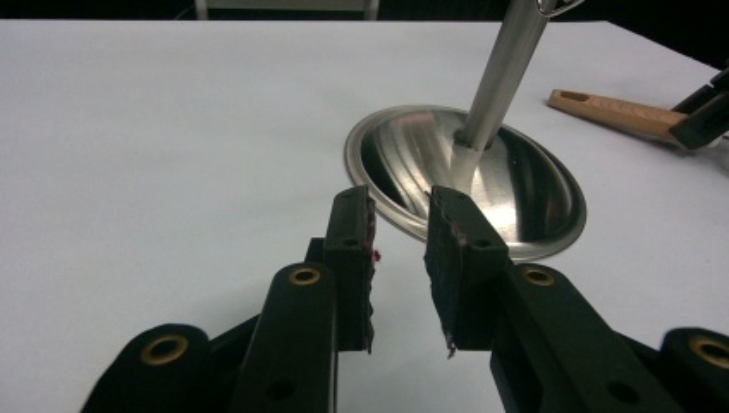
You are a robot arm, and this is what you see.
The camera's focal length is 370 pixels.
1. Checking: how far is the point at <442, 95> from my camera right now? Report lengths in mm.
306 mm.
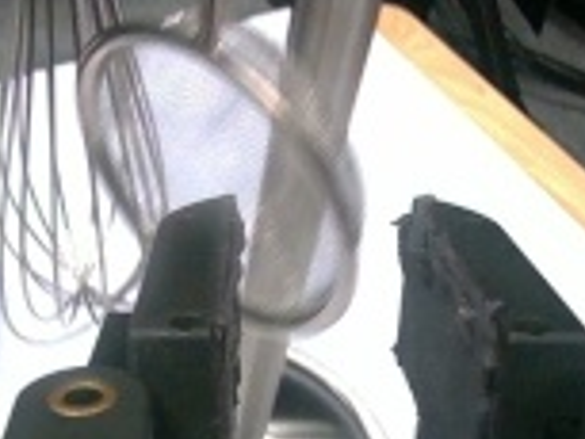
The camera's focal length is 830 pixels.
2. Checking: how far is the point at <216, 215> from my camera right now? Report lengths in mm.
100 mm.
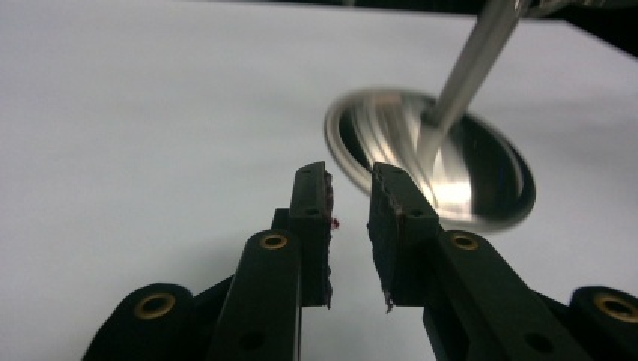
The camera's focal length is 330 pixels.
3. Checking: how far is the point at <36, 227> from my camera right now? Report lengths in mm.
132 mm.
